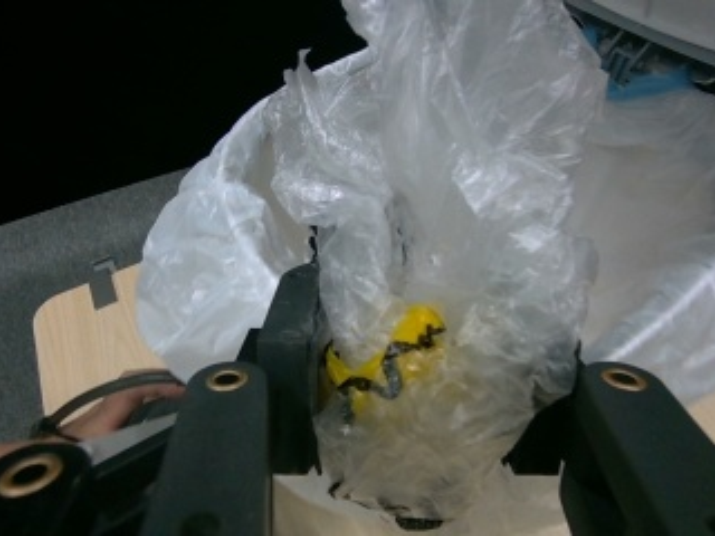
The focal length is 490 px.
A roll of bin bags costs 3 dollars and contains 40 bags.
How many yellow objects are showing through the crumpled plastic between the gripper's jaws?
Just one
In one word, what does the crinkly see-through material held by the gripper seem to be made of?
Plastic
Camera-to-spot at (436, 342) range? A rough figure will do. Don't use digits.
eight centimetres
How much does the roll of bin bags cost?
The roll of bin bags costs 3 dollars.
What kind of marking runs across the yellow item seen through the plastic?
It has a dark, jagged zigzag line running across it.
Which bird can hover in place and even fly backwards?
The hummingbird
